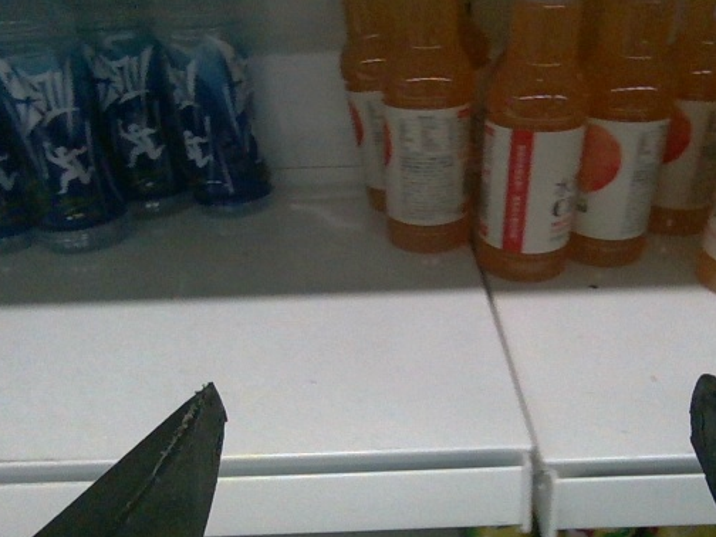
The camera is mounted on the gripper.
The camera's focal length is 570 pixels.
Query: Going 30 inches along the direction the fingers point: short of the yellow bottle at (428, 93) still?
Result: no
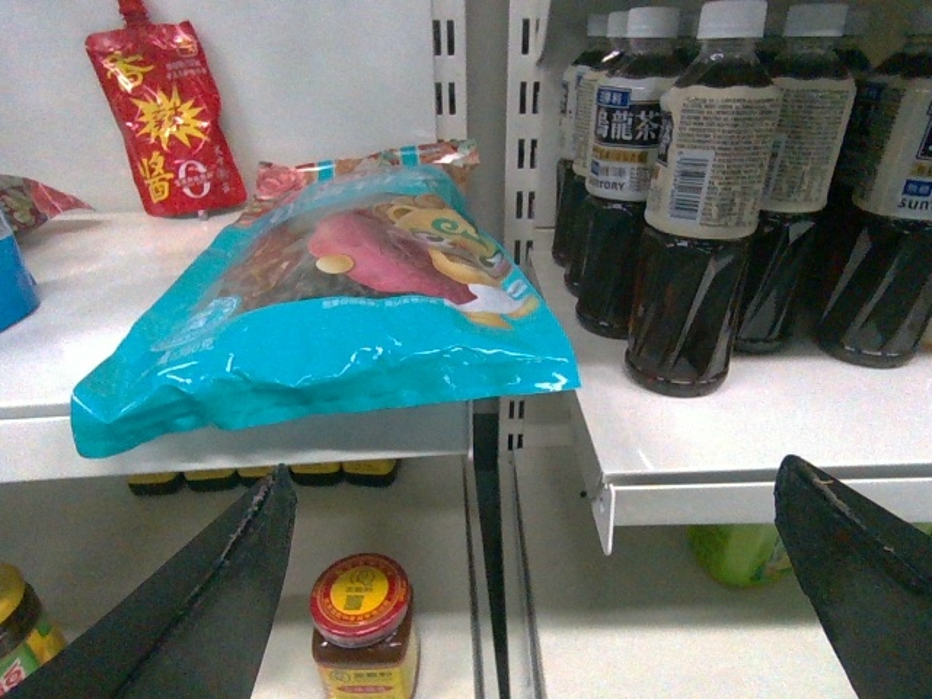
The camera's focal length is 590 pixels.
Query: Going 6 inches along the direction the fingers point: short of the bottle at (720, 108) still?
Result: yes
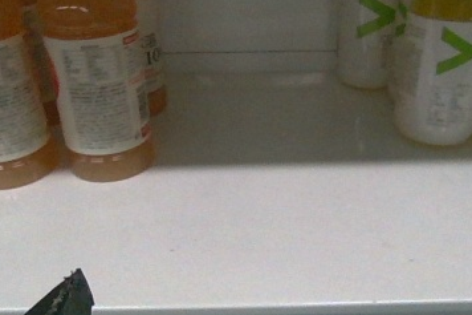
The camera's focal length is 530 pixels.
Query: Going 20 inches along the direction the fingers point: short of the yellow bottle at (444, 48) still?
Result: no
